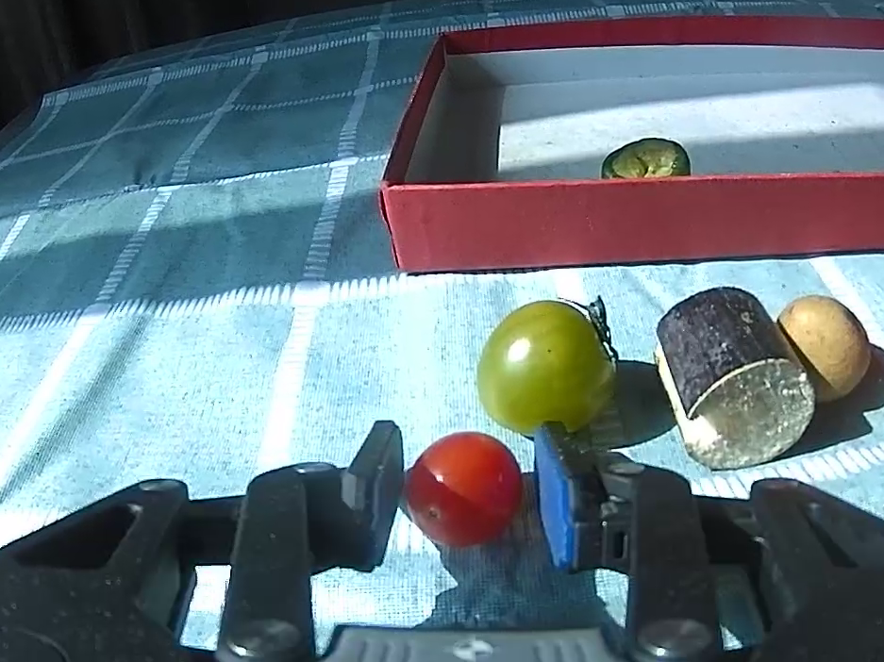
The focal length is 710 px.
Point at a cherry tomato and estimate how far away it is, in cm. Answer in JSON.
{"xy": [461, 495], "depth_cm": 13.4}
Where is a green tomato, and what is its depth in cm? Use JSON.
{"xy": [545, 364], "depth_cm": 16.4}
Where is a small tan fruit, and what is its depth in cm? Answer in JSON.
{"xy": [828, 338], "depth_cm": 16.4}
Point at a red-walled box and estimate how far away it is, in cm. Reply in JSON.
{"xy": [812, 129], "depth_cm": 30.9}
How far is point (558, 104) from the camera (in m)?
0.356
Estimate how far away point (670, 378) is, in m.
0.166
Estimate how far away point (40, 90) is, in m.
0.750
